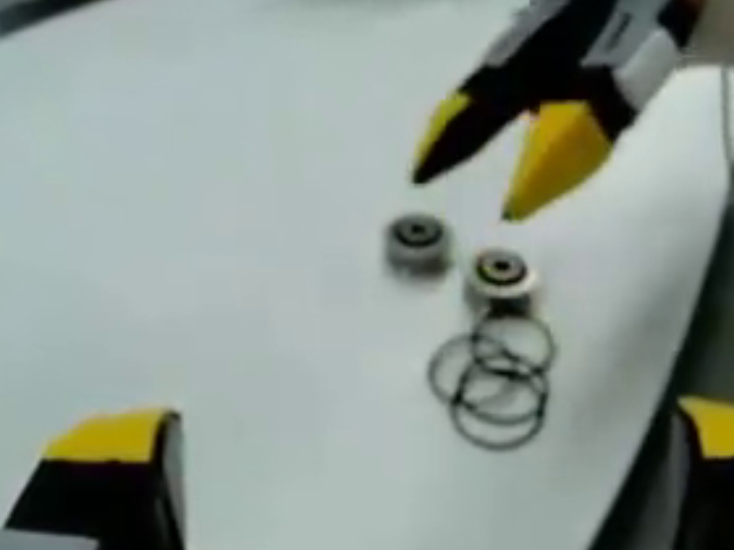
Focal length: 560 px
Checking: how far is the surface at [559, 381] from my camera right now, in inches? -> It's roughly 10.5 inches from the lens.
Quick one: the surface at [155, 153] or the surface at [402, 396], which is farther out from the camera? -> The surface at [155, 153] sits farther back.
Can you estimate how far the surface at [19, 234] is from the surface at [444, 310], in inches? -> The distance is about 13.0 inches.
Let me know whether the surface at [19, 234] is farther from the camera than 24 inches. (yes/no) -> no
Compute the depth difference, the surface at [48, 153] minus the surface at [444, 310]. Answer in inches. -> 6.8 inches farther.
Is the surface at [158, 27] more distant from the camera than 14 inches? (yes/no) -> yes
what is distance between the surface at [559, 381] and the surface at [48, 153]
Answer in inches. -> Approximately 19.5 inches.
